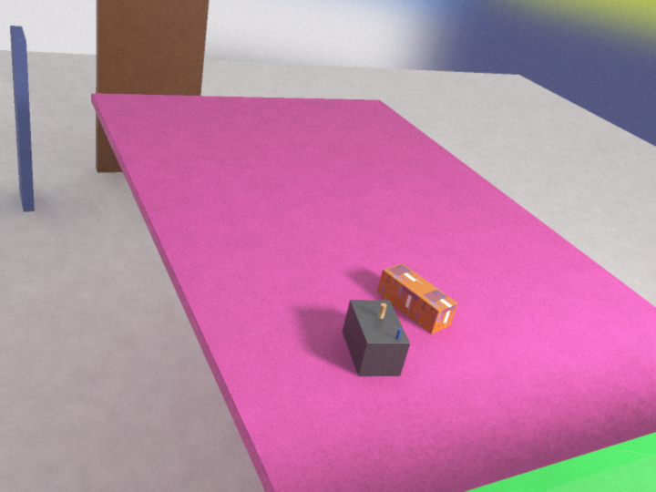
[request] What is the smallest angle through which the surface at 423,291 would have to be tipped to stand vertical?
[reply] 90°.
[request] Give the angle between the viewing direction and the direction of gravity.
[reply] 60°.
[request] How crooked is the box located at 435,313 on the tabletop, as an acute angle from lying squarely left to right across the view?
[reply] 50°.
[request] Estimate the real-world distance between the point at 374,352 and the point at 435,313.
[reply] 0.198 metres.
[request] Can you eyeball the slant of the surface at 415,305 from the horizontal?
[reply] 90°.
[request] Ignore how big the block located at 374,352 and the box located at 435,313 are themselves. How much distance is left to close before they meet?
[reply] 0.085 metres.
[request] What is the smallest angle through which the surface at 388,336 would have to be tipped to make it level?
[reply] 0°.
